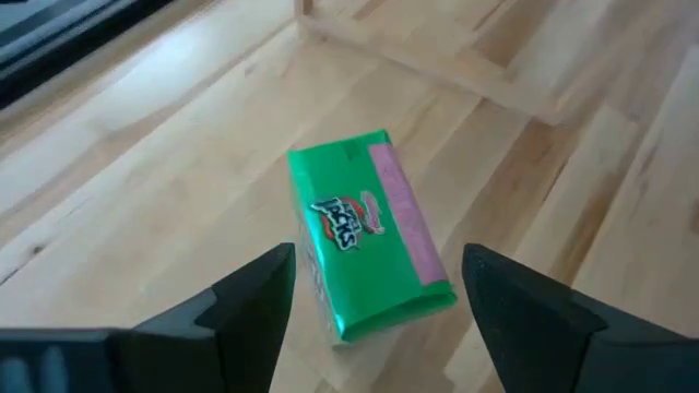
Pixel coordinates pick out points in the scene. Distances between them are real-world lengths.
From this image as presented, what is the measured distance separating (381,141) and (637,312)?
23.9cm

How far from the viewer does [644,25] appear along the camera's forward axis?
1.199 feet

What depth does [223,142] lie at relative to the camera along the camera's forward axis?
0.876ft

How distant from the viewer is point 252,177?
0.26m

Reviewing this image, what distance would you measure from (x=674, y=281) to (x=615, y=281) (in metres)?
0.05

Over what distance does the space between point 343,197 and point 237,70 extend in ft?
0.73

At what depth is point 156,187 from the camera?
0.814 feet

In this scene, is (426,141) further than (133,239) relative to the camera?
Yes

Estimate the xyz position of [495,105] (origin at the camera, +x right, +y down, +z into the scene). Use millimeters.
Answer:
(124, -82, 305)

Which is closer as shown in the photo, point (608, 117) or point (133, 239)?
point (133, 239)

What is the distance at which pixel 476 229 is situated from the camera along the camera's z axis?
0.26m

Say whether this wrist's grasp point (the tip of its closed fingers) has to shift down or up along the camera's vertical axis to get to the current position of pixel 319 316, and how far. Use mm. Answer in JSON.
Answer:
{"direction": "down", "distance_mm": 55}

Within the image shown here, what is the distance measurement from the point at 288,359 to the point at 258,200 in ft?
0.35

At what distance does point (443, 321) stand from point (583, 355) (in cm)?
17.9

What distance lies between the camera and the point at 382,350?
0.22 meters

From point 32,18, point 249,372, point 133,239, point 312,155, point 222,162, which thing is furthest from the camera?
point 32,18

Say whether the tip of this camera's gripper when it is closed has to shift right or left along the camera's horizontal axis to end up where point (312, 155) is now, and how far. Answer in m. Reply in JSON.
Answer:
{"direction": "left", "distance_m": 0.024}

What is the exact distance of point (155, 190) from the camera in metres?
0.25

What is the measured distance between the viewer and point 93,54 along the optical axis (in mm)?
287

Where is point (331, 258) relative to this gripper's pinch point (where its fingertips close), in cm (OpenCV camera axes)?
(-1.7, 0.0, 0.7)

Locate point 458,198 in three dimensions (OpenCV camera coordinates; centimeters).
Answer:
(8.0, -0.1, 26.7)

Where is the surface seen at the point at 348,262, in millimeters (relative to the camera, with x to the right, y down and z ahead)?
(-1, 20, 115)

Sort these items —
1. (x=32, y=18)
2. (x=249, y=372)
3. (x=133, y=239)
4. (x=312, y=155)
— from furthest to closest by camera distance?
(x=32, y=18) > (x=133, y=239) > (x=312, y=155) > (x=249, y=372)

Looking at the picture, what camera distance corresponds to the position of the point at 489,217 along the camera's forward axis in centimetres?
26.2

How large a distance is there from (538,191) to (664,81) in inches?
7.76

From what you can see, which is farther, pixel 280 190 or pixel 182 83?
pixel 182 83

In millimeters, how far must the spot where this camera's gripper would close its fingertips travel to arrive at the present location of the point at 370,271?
7
